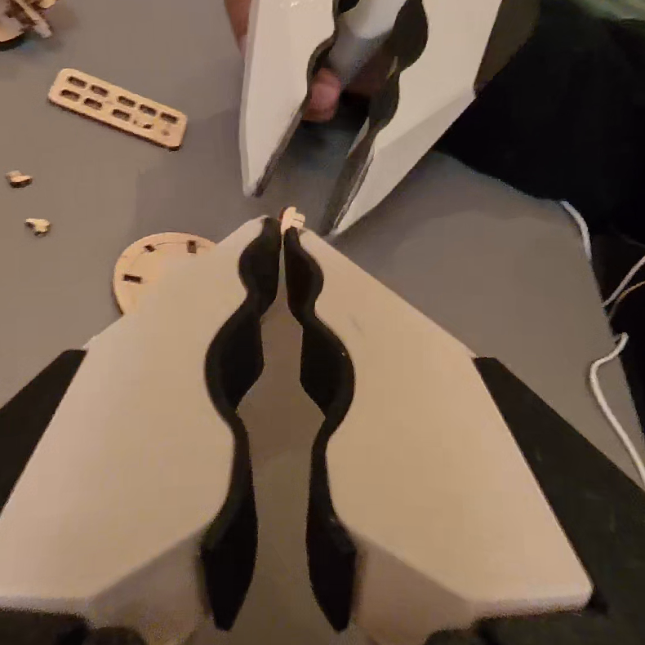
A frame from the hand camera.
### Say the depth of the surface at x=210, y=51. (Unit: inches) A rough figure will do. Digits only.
13

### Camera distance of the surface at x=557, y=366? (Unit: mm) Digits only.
301

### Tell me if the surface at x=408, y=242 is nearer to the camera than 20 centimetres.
no

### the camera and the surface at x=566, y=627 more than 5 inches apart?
no

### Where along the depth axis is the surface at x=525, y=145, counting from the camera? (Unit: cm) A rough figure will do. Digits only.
36

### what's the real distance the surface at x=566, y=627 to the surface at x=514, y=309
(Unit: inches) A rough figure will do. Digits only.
10

